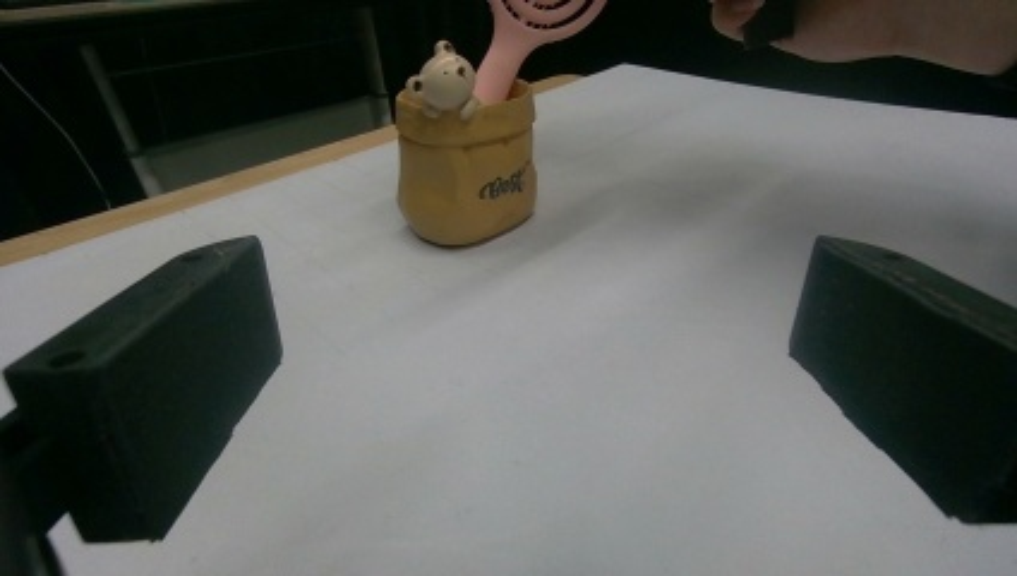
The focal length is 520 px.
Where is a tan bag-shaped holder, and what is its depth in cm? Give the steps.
Pixel: (468, 174)
Edge pixels: (402, 166), (532, 161)
Size in pixels = sqrt((532 - 402)^2 + (166 - 161)^2) = 130 px
True size ≈ 7.2 cm
Distance from the camera = focal length * true size / size in pixels = 520 * 7.2 / 130 = 28.8 cm
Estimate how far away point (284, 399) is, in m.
0.21
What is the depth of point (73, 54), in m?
1.25
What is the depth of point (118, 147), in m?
1.38
